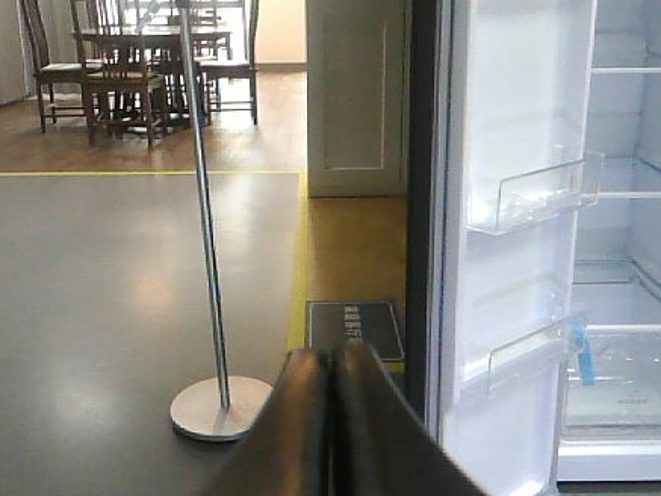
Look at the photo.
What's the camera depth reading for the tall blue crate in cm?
no tall blue crate in this image
